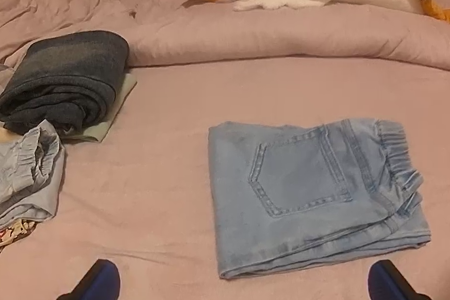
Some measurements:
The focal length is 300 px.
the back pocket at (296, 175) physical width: 95 millimeters.
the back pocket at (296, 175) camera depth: 314 millimeters.
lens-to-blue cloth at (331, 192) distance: 295 millimeters.
